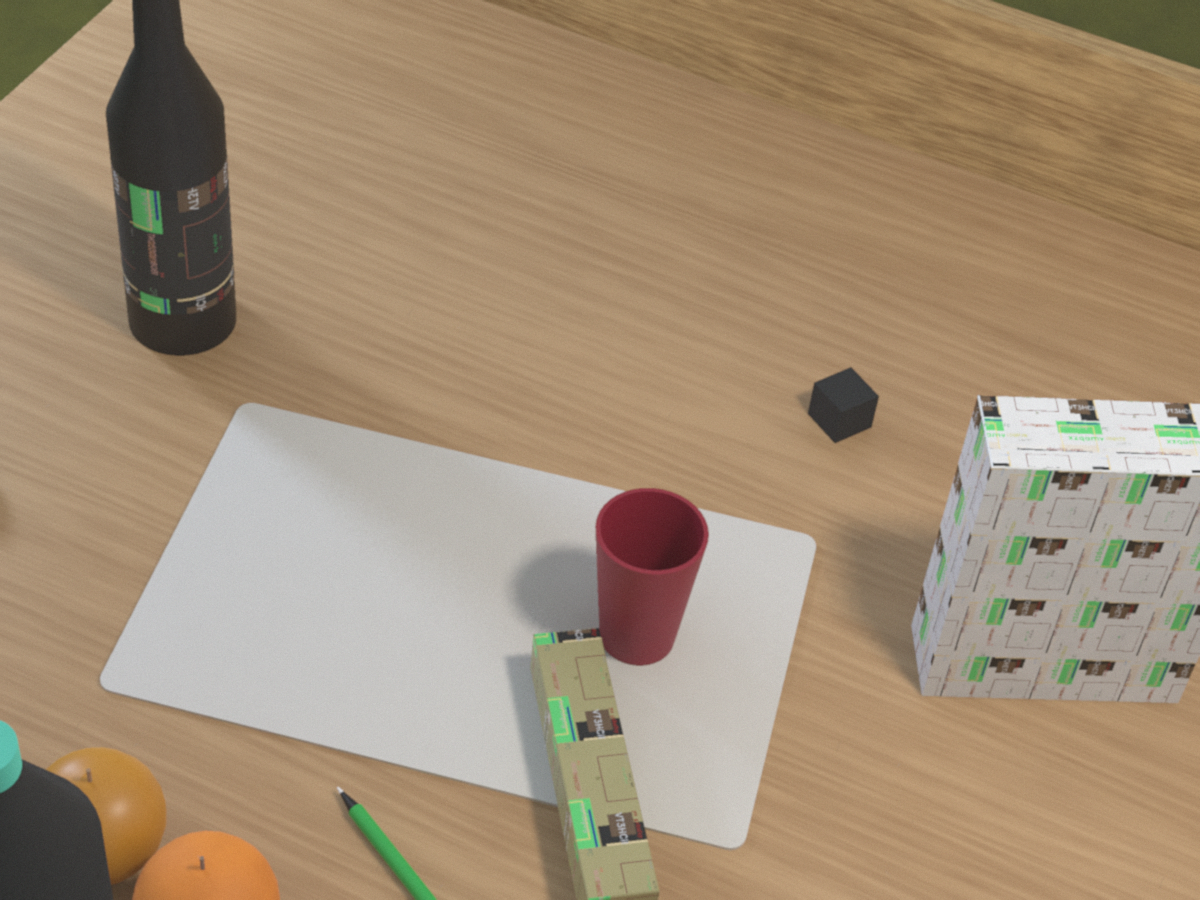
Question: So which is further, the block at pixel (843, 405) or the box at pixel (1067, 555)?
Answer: My answer is the block.

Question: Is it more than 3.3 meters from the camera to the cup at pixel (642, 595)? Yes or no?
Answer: no

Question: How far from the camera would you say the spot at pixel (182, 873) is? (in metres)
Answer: Its depth is about 1.18 meters.

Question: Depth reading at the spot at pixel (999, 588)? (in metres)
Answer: Approximately 1.31 meters.

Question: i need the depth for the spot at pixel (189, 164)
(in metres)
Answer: Depth: 1.42 meters.

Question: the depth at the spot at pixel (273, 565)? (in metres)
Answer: Approximately 1.42 meters.

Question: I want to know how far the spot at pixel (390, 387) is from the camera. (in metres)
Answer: The depth is 1.54 meters.

